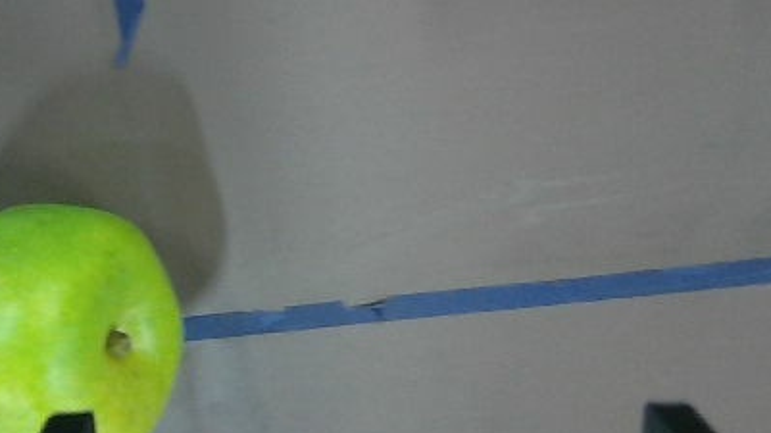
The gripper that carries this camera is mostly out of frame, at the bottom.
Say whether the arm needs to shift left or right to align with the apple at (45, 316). left
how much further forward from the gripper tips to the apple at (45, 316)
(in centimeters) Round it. 9
